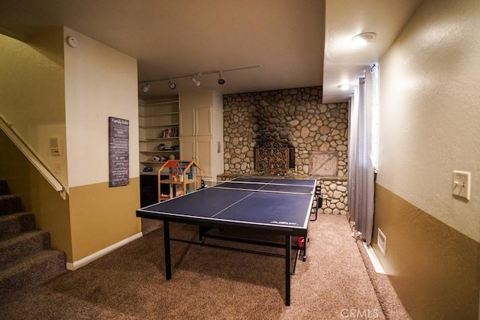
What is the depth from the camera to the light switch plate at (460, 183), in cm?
105.0
